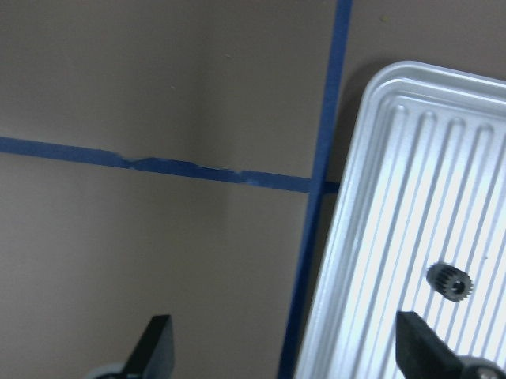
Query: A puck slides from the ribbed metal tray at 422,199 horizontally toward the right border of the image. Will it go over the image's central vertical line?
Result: no
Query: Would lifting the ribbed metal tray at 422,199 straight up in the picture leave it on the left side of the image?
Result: no
